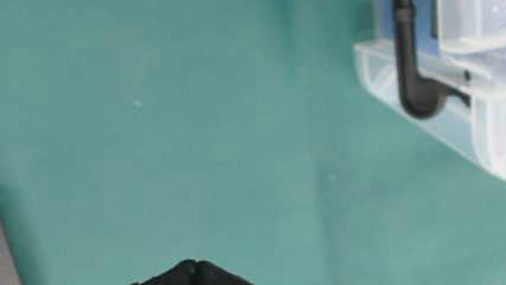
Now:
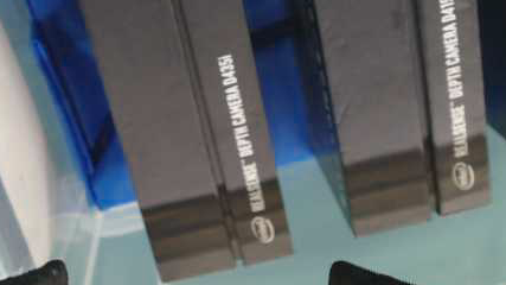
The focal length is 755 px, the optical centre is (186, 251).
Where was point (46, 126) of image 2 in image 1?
out of view
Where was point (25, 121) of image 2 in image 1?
out of view
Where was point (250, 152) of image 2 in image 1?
out of view
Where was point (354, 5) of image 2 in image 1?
out of view
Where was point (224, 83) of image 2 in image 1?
out of view
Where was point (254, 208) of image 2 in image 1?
out of view
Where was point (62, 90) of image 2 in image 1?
out of view
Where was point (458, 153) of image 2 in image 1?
out of view
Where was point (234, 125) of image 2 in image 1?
out of view
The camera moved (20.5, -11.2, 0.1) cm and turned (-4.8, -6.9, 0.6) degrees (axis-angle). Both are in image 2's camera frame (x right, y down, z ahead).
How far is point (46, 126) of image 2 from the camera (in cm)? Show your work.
Match in image 1: out of view, so can't triangulate
Estimated depth ≈ 31.7 cm
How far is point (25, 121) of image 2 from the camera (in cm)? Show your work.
Match in image 1: out of view, so can't triangulate
Estimated depth ≈ 29.4 cm
